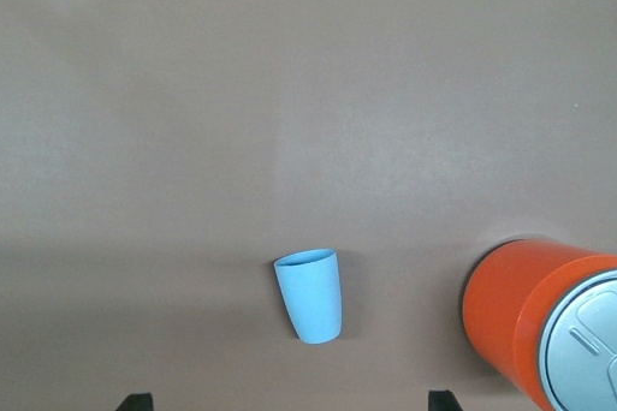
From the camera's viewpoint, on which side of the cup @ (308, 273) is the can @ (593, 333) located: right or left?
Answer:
right
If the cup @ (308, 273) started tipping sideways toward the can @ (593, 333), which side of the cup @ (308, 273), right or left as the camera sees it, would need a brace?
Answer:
right
